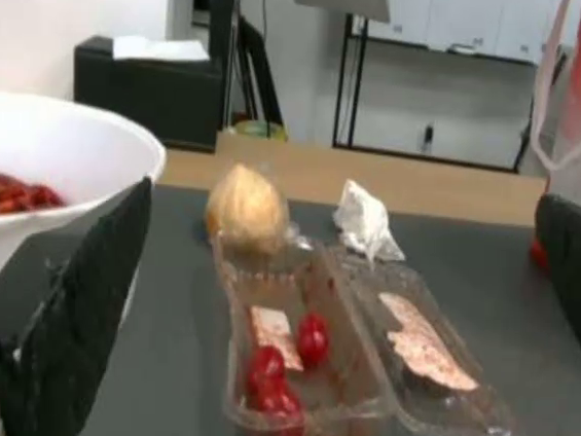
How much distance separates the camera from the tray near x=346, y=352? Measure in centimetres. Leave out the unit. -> 34.3
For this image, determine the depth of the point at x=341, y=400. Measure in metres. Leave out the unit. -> 0.325
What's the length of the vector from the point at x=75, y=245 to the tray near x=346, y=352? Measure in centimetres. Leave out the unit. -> 26.9
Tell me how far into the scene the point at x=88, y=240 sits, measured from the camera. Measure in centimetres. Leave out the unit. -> 9.7
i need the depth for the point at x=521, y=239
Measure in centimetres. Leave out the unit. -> 63.3
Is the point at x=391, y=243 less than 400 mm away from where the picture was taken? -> no
